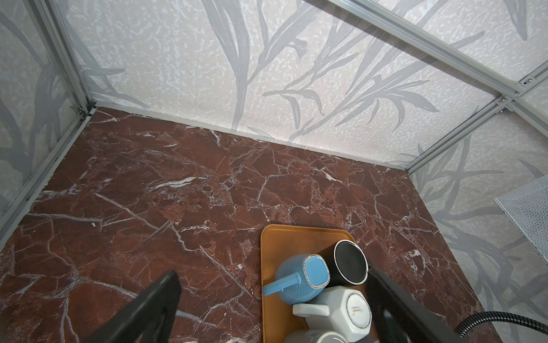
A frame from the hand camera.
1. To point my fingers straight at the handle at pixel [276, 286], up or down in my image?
down
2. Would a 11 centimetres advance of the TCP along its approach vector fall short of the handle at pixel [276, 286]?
yes
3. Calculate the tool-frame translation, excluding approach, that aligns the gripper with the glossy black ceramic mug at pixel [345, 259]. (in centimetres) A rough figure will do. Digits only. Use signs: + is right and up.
15, -23
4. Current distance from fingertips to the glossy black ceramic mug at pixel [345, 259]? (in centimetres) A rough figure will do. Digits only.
35
